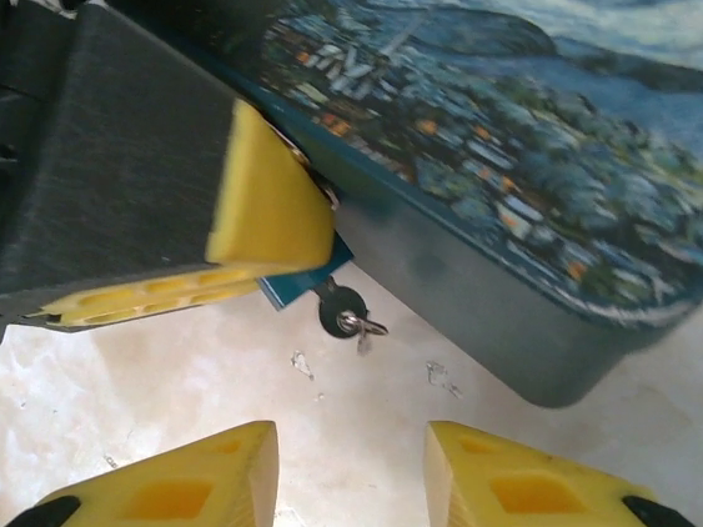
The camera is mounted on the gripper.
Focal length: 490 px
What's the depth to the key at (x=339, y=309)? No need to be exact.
Close to 13 centimetres.
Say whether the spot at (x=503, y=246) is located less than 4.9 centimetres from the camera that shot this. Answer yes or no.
No.
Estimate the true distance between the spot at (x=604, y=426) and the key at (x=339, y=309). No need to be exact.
I'd say 10 centimetres.
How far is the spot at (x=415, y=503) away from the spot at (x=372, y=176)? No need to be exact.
Straight line: 12 centimetres.
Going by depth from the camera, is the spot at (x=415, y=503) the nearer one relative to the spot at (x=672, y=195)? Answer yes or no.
No.
